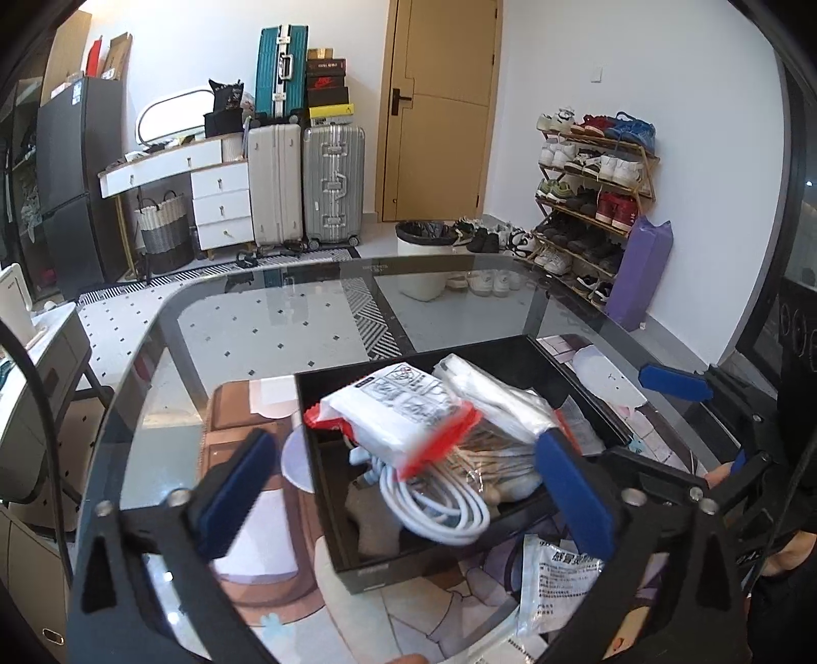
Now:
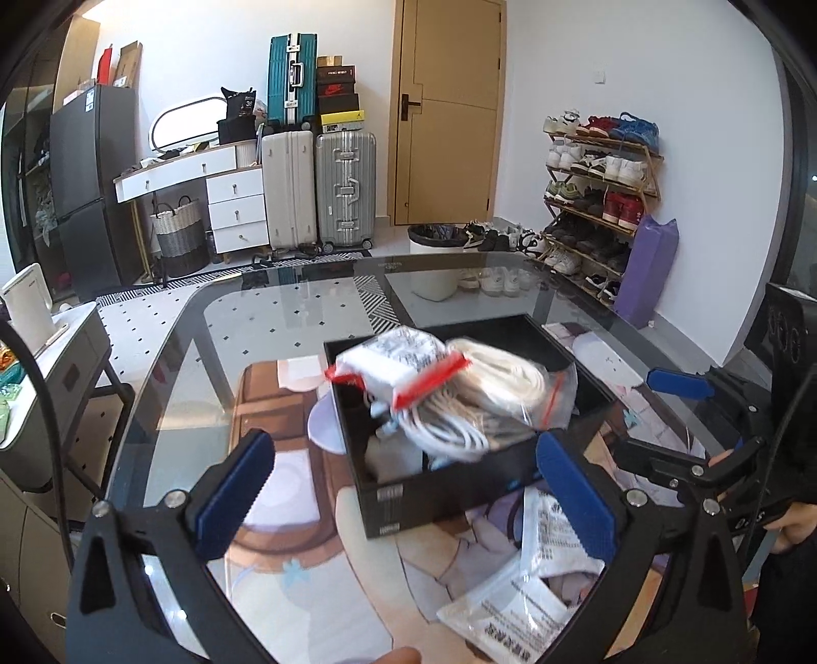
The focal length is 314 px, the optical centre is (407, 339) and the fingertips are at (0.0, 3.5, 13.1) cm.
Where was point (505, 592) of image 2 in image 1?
[502, 650]
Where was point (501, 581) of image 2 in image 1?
[497, 638]
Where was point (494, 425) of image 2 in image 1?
[493, 469]
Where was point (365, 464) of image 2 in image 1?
[345, 512]
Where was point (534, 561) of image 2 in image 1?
[534, 618]
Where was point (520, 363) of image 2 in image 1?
[522, 395]
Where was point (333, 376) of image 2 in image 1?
[314, 421]
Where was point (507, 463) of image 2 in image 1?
[508, 523]
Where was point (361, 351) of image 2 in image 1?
[351, 393]
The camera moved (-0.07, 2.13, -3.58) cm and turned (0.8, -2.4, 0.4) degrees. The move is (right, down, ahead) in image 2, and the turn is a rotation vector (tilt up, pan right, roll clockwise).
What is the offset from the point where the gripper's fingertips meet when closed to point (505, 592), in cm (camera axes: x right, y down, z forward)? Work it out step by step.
In image 1: (502, 650)
Lens distortion: too large to triangulate
Estimated depth ≈ 12.8 cm
Right of the camera ≈ 5.6 cm
Down from the camera ≈ 14.3 cm
From the fingertips = (right, down, depth) − fingertips = (5.6, 14.3, 12.8) − (0.0, 3.5, 13.1) = (5.6, 10.8, -0.3) cm
Between the fingers? no
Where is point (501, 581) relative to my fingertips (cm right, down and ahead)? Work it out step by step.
In image 1: (497, 638)
Lens distortion: too large to triangulate
Estimated depth ≈ 13.4 cm
Right of the camera ≈ 5.4 cm
Down from the camera ≈ 13.8 cm
From the fingertips = (right, down, depth) − fingertips = (5.4, 13.8, 13.4) − (0.0, 3.5, 13.1) = (5.4, 10.3, 0.3) cm
Between the fingers? no
